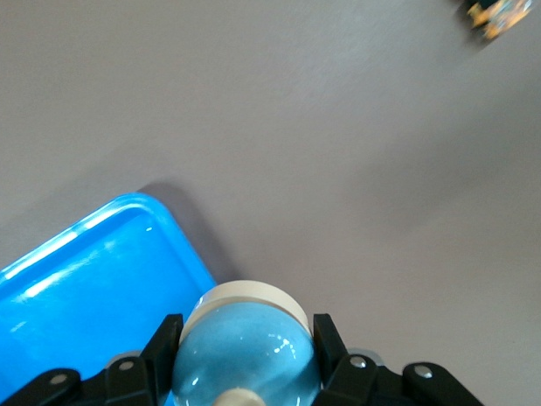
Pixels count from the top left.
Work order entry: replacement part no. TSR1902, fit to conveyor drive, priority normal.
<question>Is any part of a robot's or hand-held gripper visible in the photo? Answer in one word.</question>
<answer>Yes</answer>
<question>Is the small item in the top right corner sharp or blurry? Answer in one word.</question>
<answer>Blurry</answer>
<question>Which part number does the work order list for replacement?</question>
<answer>TSR1902</answer>
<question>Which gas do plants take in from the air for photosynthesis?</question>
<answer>Carbon dioxide</answer>
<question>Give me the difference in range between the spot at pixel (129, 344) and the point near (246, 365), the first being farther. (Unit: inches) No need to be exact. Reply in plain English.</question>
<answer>It's 9 in deeper.</answer>
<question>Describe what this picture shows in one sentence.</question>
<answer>Black gripper fingers are at a rounded, glossy light-blue object with a cream rim, beside a bright blue plastic tray on a plain grey surface, with a small orange-toned item cut off at the top right corner.</answer>
